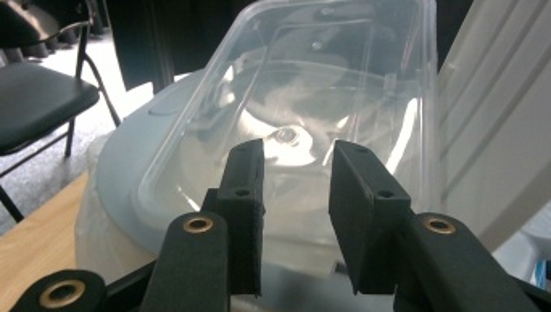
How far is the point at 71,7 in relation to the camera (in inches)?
33.74

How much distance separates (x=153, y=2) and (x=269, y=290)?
1.439 metres

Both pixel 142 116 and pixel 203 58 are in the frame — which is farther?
pixel 203 58

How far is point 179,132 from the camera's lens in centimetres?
18.8

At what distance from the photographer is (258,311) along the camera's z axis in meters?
0.121

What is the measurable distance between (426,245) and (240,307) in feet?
0.257

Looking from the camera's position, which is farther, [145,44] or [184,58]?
[184,58]

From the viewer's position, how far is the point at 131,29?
1371mm

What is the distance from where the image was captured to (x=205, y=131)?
8.18 inches

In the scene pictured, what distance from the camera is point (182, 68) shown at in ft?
5.251

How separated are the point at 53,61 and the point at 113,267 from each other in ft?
7.543

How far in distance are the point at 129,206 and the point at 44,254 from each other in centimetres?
33.8

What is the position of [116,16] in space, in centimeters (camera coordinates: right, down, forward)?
(-60.9, -53.5, 132.4)

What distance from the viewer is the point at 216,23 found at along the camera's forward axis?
4.797 ft

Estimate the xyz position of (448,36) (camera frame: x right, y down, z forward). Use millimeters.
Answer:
(570, -396, 1166)

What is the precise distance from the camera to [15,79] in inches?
40.28

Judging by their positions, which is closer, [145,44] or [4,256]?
[4,256]

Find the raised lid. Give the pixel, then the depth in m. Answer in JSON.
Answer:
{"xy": [519, 103], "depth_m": 0.110}

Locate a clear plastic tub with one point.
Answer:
(311,69)
